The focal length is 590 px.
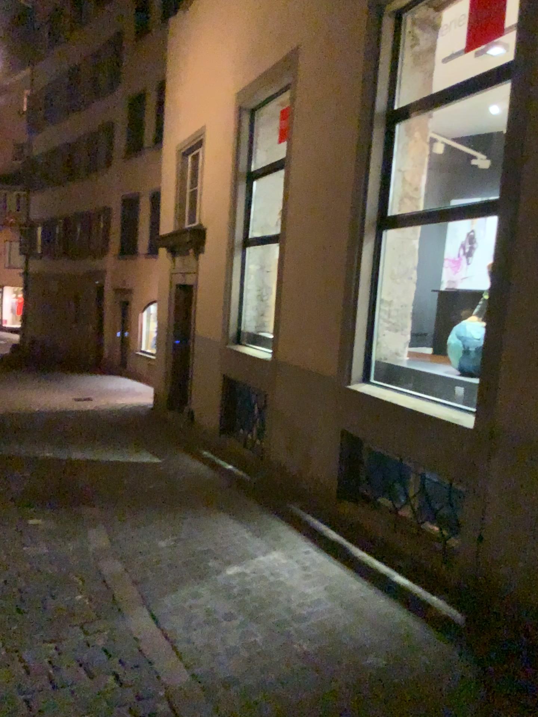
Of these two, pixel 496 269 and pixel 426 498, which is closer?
pixel 496 269

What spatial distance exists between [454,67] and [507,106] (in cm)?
95

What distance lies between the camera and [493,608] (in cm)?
342

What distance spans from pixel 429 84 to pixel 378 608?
3.72 metres

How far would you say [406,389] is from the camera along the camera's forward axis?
471cm

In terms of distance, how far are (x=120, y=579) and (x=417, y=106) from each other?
156 inches

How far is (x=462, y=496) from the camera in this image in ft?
12.3

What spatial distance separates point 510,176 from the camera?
334 cm

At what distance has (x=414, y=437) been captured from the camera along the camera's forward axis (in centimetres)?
418

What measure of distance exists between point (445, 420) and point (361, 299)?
144 centimetres

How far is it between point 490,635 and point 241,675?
1382mm

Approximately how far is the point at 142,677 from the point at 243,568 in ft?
4.31

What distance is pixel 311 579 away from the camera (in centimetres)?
385

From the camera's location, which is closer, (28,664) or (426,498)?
(28,664)

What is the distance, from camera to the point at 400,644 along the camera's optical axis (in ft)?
10.2

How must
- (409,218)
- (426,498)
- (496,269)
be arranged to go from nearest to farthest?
(496,269) → (426,498) → (409,218)

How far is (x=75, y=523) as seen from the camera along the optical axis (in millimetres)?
4648

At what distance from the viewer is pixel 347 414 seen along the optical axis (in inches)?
195

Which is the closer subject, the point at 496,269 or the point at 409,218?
the point at 496,269

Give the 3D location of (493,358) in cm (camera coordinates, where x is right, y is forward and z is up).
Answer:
(132, 349, -5)

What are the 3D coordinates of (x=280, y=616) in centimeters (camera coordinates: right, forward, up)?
(7, 336, -150)

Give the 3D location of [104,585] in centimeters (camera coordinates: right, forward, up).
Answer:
(-101, 366, -145)

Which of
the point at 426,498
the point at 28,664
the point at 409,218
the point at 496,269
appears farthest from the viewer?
the point at 409,218
